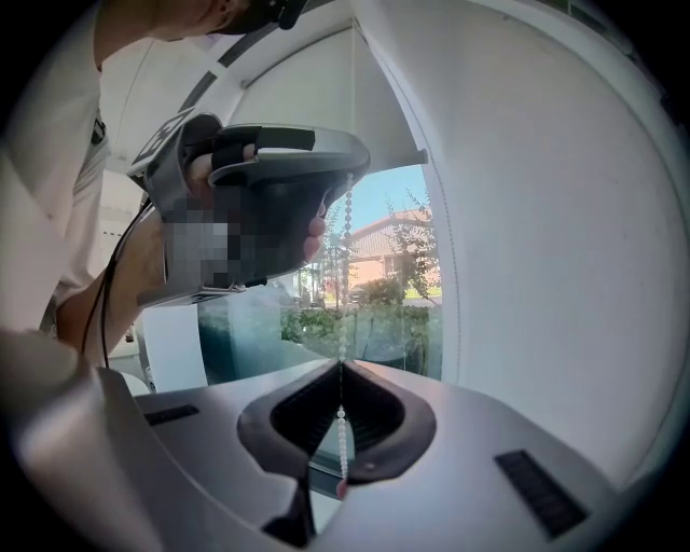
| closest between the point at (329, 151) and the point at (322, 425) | the point at (322, 425) |
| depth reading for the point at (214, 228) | 0.096 metres |
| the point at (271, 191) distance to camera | 0.107 metres |
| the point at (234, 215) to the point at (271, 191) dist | 0.032 metres |
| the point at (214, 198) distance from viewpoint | 0.095 metres |
